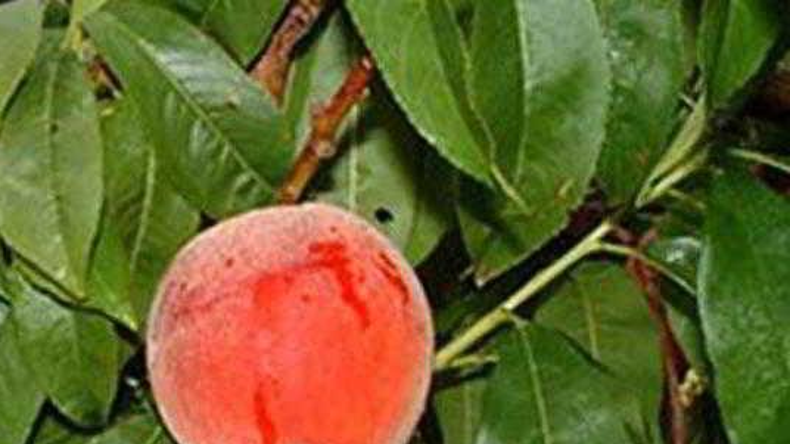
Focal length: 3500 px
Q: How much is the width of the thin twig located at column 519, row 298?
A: 4 mm.
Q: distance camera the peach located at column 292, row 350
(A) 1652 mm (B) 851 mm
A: B
